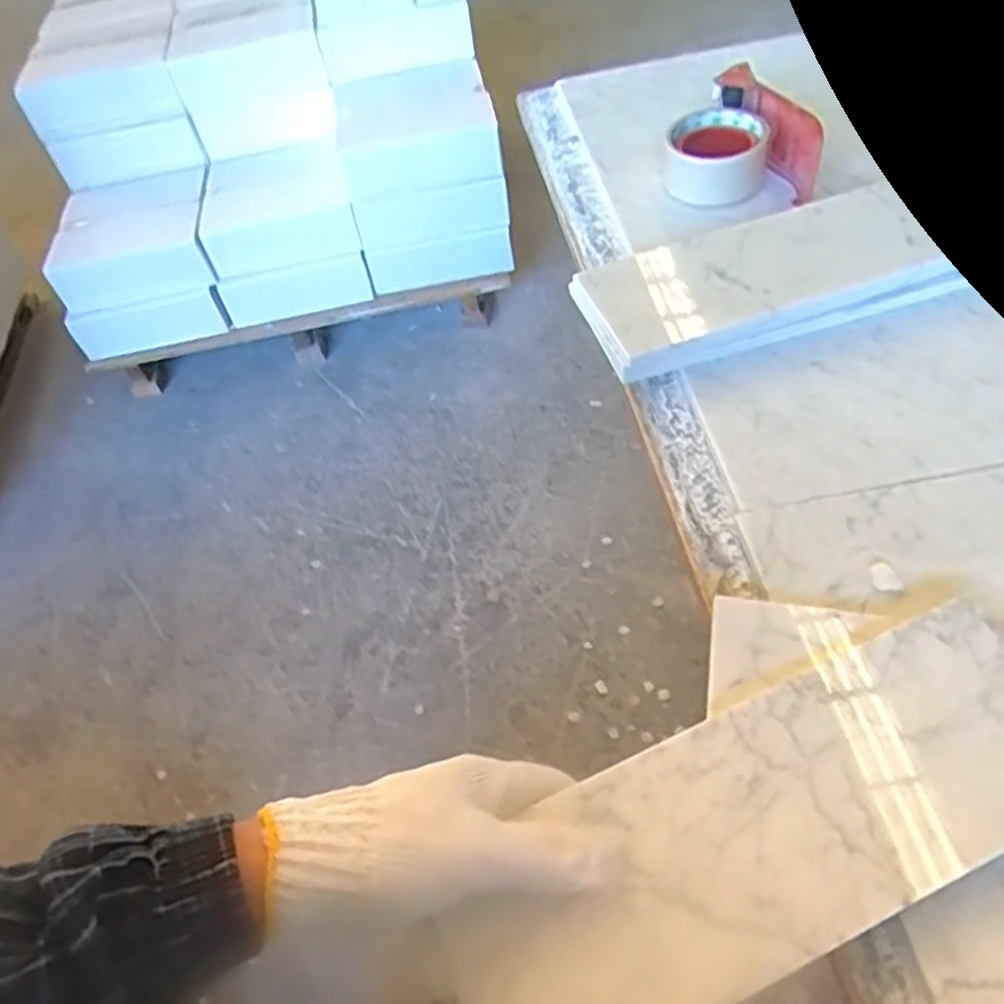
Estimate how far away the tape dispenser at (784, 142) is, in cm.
64.2
